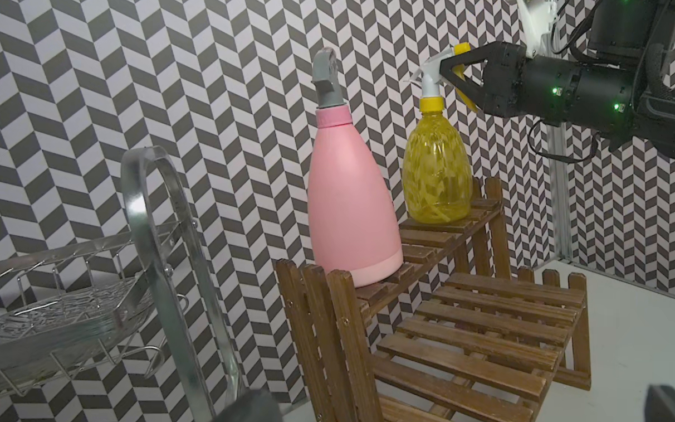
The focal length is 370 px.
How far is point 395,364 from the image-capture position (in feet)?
1.362

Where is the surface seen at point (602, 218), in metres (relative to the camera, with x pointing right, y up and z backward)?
(0.593, -0.020, -0.734)

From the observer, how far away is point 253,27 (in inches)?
21.77

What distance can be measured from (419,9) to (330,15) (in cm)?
17.3

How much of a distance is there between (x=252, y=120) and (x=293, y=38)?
5.16 inches

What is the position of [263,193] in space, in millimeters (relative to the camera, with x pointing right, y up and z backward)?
(-104, 26, -603)

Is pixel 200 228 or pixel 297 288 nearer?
pixel 297 288

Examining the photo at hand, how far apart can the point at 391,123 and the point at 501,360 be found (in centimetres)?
40.8

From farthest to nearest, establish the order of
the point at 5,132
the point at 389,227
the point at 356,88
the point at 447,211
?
the point at 356,88 > the point at 5,132 > the point at 447,211 > the point at 389,227

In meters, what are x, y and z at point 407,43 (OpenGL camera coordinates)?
(0.126, 0.280, -0.637)

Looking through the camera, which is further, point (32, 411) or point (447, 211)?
point (32, 411)

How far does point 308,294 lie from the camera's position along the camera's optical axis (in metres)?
0.348

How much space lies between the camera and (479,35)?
2.266 feet

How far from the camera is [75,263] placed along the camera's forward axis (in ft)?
1.747

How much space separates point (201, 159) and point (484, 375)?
443mm

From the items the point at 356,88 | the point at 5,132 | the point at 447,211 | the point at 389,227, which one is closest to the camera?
the point at 389,227

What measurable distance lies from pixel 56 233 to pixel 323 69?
39.4 cm

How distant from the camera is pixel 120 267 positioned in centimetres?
54.7

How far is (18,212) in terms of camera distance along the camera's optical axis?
1.696 feet

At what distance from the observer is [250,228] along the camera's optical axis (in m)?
0.607

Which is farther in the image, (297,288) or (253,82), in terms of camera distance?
(253,82)

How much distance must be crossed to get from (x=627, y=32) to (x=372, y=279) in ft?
0.989

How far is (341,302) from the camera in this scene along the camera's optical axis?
1.048ft
